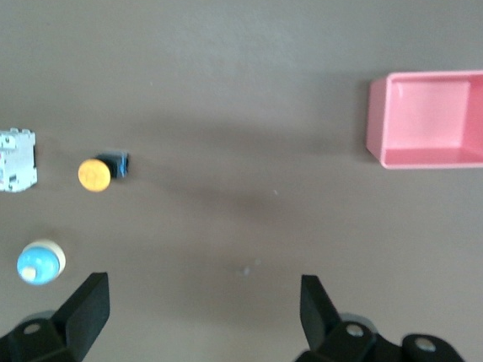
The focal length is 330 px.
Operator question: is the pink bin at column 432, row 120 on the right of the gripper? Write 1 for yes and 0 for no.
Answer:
1
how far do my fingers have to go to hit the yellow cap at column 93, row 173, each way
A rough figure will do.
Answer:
You'd move 15cm left, 2cm up and 24cm forward.
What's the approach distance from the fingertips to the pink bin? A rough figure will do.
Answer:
It's 28cm.
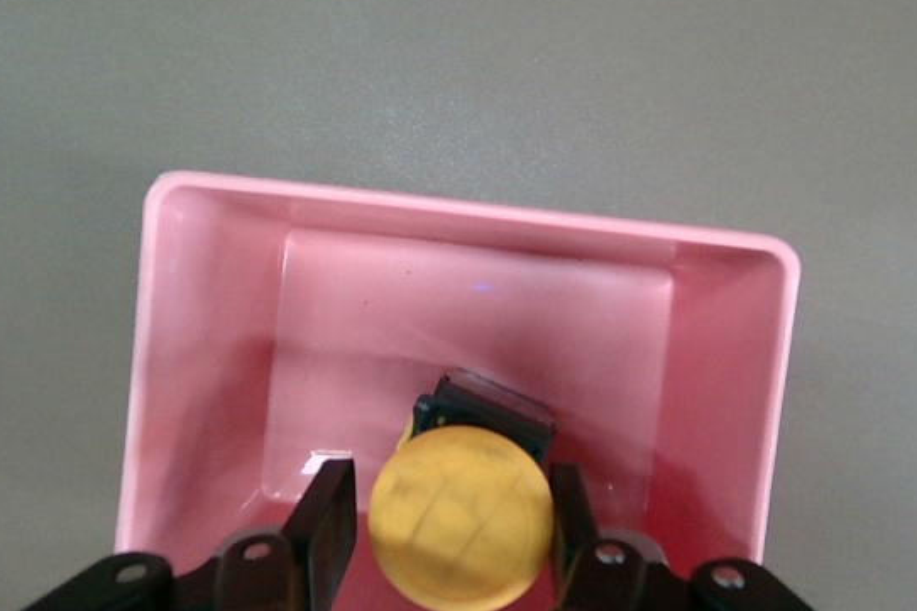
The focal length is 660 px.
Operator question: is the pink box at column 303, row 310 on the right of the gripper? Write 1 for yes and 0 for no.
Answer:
0
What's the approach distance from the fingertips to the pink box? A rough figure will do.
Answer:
It's 5cm.
